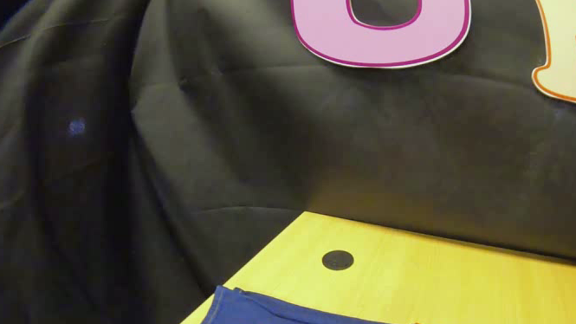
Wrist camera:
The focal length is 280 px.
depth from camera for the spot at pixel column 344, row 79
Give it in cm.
roughly 42.4 centimetres
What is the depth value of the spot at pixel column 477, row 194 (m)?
roughly 0.361 metres
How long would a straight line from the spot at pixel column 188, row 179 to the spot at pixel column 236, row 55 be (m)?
roughly 0.362 metres
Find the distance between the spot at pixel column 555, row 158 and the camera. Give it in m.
roughly 0.266 metres
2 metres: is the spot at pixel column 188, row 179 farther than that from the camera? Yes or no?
no
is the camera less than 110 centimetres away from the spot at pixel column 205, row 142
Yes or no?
yes
